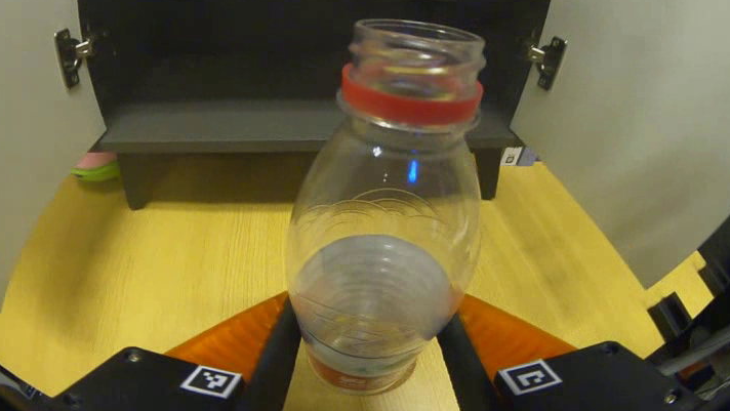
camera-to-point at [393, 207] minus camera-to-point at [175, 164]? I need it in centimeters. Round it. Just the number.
-35
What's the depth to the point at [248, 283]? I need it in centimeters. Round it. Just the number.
32
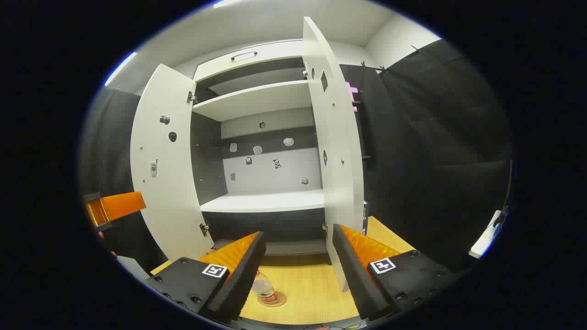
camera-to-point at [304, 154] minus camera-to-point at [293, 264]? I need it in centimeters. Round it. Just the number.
22
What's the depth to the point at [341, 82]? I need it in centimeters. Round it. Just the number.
17
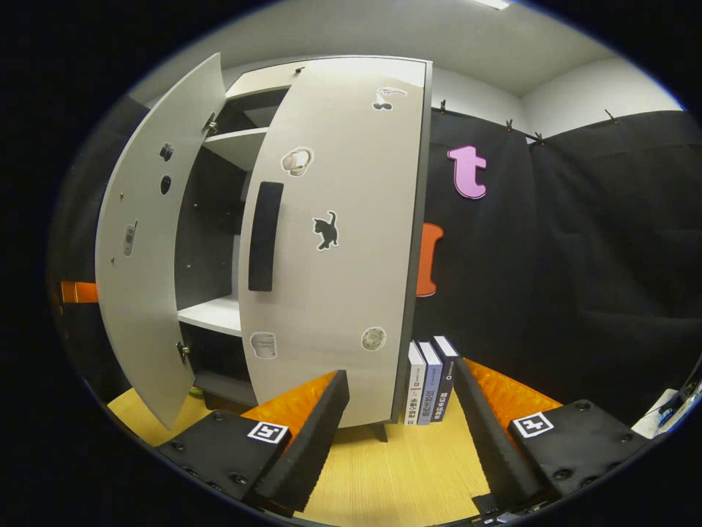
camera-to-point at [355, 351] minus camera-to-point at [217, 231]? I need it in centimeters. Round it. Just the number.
-21
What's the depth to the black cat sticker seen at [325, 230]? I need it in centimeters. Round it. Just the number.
37
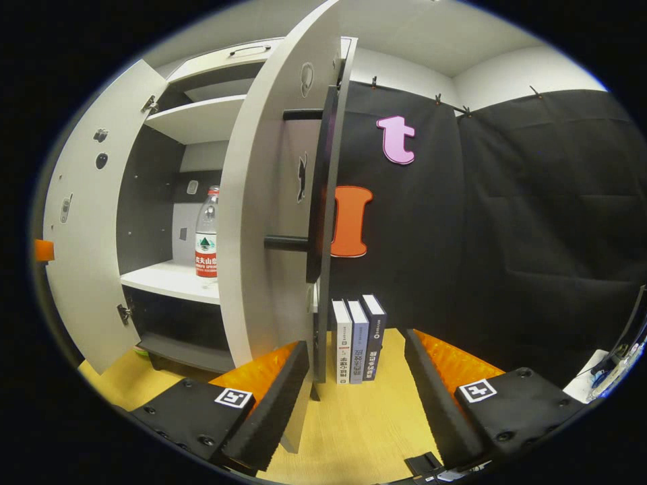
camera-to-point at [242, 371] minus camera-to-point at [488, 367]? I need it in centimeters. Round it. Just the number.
3
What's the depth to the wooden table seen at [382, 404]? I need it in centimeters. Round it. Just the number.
40
